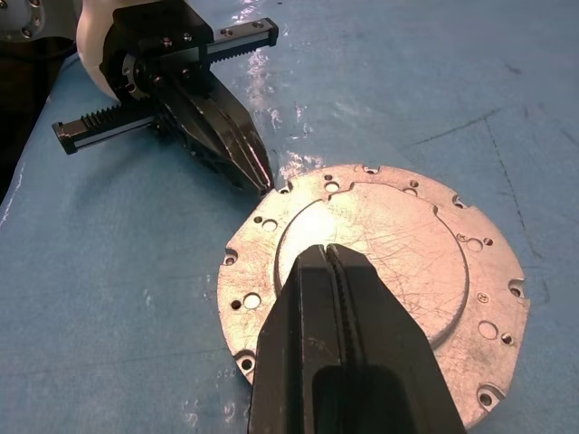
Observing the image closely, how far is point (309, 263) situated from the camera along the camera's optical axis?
87mm

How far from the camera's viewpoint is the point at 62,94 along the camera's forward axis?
235mm

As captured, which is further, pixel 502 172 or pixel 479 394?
pixel 502 172

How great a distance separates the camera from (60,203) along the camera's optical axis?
0.594 ft

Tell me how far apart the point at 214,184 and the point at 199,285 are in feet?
0.18

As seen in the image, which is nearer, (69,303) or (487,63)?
(69,303)

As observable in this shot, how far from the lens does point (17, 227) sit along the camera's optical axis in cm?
17.4

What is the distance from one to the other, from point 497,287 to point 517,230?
0.07 meters

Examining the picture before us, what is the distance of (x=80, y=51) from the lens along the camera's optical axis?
17.2 centimetres

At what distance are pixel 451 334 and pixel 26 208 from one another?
20.0 cm

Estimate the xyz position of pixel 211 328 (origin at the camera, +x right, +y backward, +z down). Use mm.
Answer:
(-30, -143, 44)

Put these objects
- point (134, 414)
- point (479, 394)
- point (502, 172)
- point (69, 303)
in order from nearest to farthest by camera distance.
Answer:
1. point (479, 394)
2. point (134, 414)
3. point (69, 303)
4. point (502, 172)

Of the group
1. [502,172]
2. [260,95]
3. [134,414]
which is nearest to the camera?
[134,414]

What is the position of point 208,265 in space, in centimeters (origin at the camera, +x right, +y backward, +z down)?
(-3.4, -15.8, 2.1)

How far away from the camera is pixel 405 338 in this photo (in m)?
0.06

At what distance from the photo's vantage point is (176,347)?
0.14 meters

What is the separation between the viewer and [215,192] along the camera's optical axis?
180 millimetres

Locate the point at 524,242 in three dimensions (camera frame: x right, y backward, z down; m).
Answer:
(0.106, -0.157, 0.011)

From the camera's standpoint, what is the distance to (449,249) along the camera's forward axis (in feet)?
0.38

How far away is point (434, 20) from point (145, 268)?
0.27 m

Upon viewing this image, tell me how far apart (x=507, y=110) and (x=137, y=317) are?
223mm

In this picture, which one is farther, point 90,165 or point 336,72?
point 336,72
